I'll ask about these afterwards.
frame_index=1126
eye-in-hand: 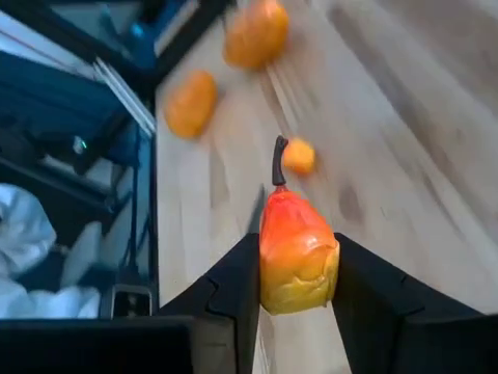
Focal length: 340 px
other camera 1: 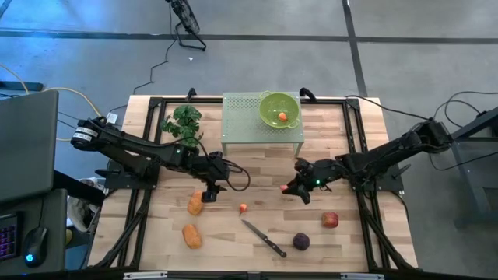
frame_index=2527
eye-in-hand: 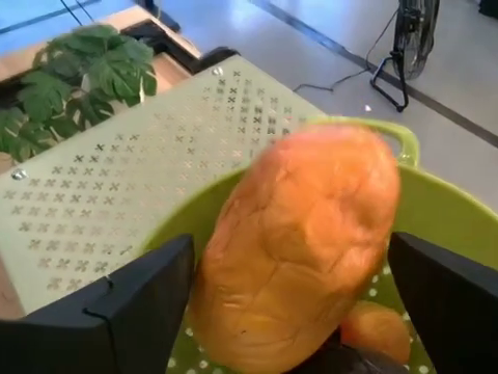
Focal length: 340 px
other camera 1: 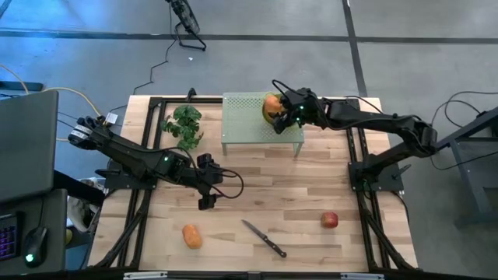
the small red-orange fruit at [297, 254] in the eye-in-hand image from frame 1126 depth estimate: 88 millimetres
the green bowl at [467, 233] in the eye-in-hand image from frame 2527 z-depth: 131 millimetres
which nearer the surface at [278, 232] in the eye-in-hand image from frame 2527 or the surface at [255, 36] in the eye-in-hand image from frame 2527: The surface at [278, 232] in the eye-in-hand image from frame 2527
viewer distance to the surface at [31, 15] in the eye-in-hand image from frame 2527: 2443 millimetres
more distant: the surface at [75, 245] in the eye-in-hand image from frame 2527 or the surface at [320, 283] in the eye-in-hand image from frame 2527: The surface at [75, 245] in the eye-in-hand image from frame 2527
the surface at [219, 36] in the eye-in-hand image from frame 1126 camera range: 542 millimetres
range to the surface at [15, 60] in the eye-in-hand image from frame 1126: 2705 millimetres
